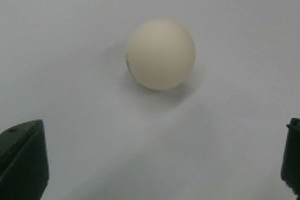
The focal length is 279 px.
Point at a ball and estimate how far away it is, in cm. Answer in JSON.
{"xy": [162, 54], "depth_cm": 14.6}
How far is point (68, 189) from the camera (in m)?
0.133
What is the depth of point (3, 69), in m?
0.167
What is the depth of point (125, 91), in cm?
16.9
